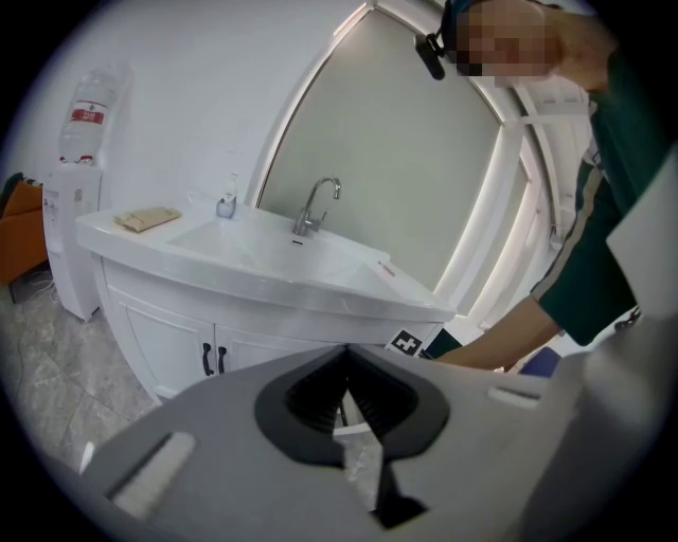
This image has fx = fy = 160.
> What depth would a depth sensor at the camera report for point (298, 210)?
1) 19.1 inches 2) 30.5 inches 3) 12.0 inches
2
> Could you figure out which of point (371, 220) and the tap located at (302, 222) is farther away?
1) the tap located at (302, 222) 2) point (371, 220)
2
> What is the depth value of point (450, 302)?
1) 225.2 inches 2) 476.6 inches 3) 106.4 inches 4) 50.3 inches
4
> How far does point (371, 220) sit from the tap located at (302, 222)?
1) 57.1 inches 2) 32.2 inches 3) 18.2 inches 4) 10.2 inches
3
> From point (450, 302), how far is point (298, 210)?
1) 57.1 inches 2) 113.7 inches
1
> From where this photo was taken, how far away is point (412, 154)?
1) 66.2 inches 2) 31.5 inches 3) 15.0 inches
2
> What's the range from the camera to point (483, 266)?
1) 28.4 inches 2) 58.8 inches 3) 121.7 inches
2
